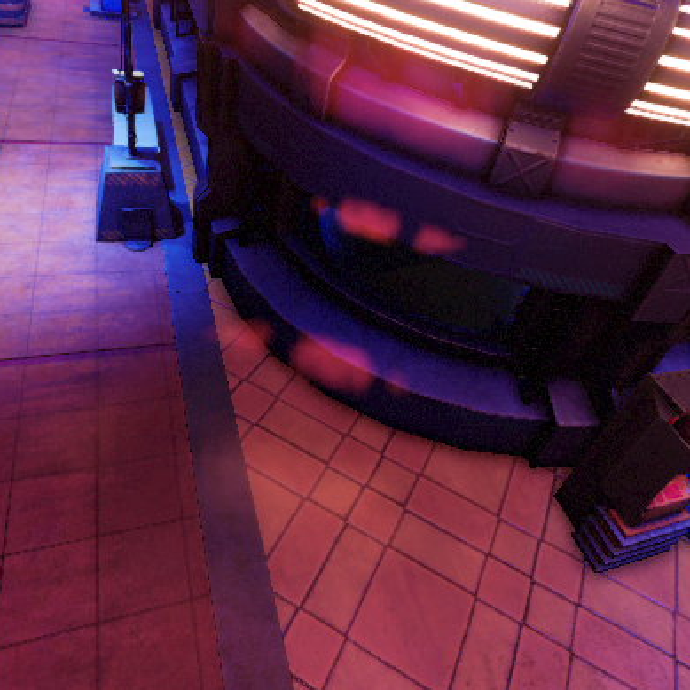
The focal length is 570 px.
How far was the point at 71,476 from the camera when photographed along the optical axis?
545cm

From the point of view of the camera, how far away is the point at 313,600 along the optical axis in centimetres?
510

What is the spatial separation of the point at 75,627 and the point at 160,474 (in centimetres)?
138

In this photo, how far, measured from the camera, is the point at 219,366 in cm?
665

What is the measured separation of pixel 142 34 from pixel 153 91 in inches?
140

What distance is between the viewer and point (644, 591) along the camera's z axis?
5732 millimetres

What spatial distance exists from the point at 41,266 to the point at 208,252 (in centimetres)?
208

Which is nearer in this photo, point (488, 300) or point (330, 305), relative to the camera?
point (488, 300)

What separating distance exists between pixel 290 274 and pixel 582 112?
160 inches

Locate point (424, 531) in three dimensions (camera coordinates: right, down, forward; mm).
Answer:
(778, 1761, 5728)

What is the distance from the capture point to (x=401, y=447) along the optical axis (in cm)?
636

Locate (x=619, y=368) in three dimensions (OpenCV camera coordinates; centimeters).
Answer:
(279, 20, 578)

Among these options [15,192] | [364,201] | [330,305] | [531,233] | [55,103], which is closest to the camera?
[531,233]

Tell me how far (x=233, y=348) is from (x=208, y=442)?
1.35 meters

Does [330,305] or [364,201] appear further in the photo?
[330,305]

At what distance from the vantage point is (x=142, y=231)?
25.8 ft

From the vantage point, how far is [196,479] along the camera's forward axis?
5.63 m

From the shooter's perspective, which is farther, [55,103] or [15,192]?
[55,103]

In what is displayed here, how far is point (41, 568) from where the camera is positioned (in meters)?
4.87

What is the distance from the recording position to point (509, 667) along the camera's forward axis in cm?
503

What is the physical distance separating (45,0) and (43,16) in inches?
52.2

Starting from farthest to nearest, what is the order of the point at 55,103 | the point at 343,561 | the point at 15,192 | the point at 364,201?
the point at 55,103, the point at 15,192, the point at 343,561, the point at 364,201

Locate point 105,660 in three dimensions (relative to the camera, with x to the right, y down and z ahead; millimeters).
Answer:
(-1770, 2299, 4530)
